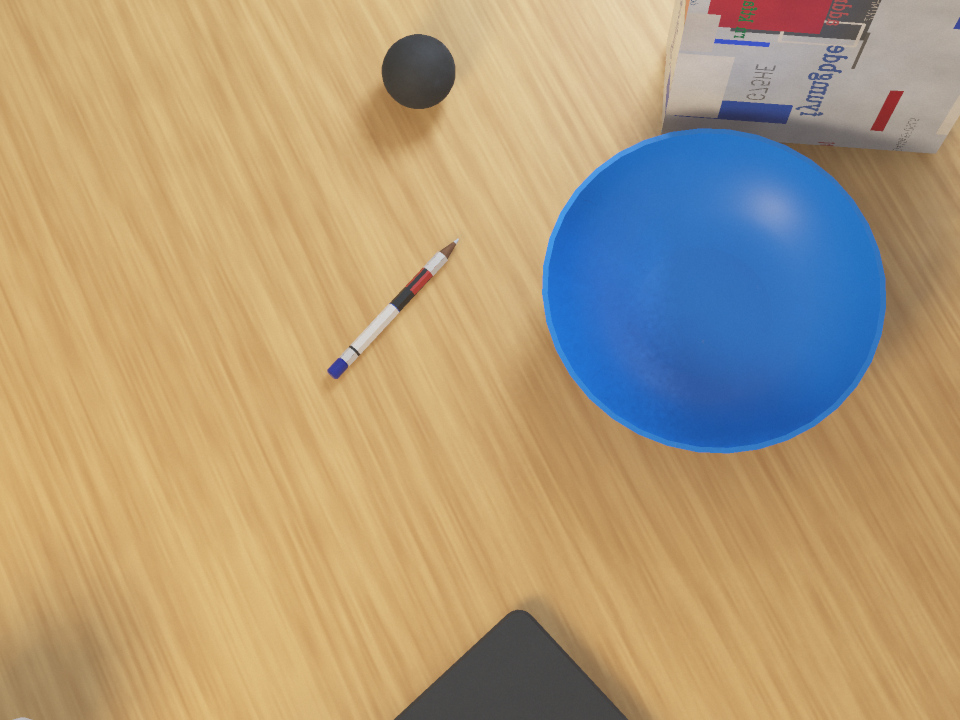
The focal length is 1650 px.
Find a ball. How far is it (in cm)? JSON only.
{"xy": [418, 71], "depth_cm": 92.9}
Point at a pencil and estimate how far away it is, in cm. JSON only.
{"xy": [390, 311], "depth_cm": 92.4}
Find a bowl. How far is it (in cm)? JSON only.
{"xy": [714, 290], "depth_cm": 92.9}
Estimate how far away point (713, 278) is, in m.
0.931
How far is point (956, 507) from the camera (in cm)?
89.6
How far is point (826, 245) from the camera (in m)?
0.914
